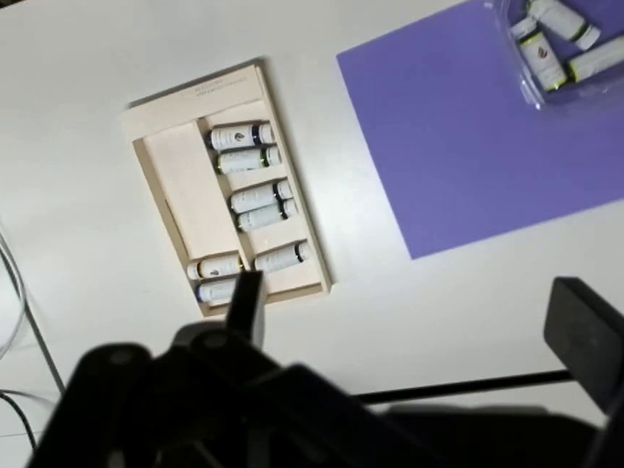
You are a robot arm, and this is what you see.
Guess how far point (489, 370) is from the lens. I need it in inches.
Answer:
26.9
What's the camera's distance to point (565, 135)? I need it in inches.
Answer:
22.6
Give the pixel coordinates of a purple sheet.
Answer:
(494, 137)
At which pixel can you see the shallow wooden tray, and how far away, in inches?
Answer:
(184, 180), 26.2 inches
